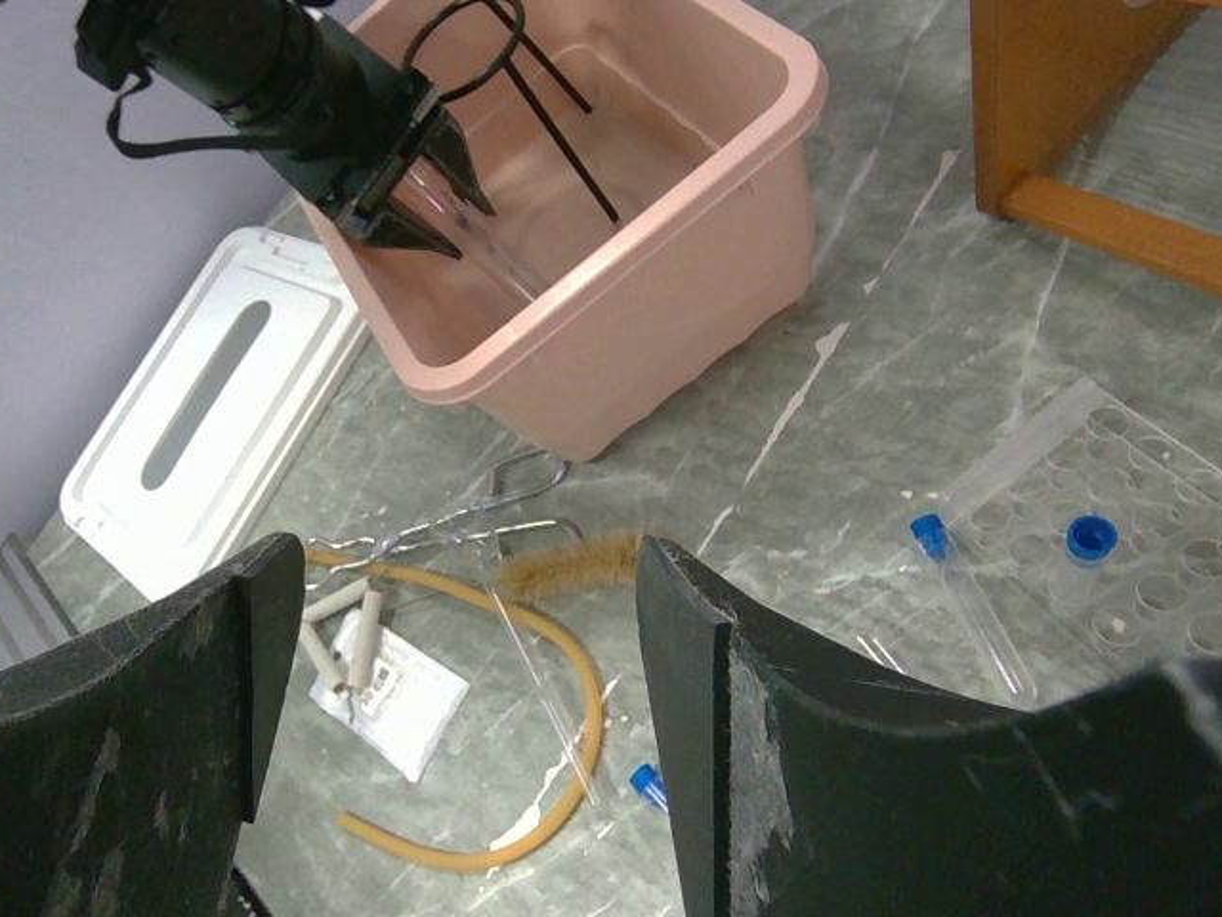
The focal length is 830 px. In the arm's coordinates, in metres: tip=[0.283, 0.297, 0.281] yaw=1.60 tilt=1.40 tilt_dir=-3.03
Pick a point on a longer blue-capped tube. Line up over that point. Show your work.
Longer blue-capped tube: at (965, 593)
Going straight down, the gripper lands at: (777, 768)
Gap right in the picture ≈ 0.089 m
Gap up in the picture ≈ 0.063 m
Picture right, in the arm's axes = (cos(yaw), sin(yaw)) = (cos(1.60), sin(1.60)) = (-0.029, 1.000)
Picture up, in the arm's axes = (-sin(yaw), cos(yaw)) = (-1.000, -0.029)
Move = gap right × picture right + gap up × picture up = 0.089 × (-0.029, 1.000) + 0.063 × (-1.000, -0.029) = (-0.066, 0.087) m
Target = tip + move = (0.283, 0.297) + (-0.066, 0.087) = (0.217, 0.384) m
Length of the move = √((-0.066)² + 0.087²) = 0.109 m
Lined up to begin with (within 0.02 m)? 0.109 ≥ 0.02, so no
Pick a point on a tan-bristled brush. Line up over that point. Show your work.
Tan-bristled brush: at (583, 566)
Going straight down, the gripper lands at: (777, 768)
Gap right in the picture ≈ -0.075 m
Gap up in the picture ≈ 0.098 m
Picture right, in the arm's axes = (cos(yaw), sin(yaw)) = (cos(1.60), sin(1.60)) = (-0.029, 1.000)
Picture up, in the arm's axes = (-sin(yaw), cos(yaw)) = (-1.000, -0.029)
Move = gap right × picture right + gap up × picture up = -0.075 × (-0.029, 1.000) + 0.098 × (-1.000, -0.029) = (-0.096, -0.078) m
Target = tip + move = (0.283, 0.297) + (-0.096, -0.078) = (0.187, 0.219) m
Length of the move = √((-0.096)² + (-0.078)²) = 0.124 m
Lined up to begin with (within 0.02 m)? 0.124 ≥ 0.02, so no
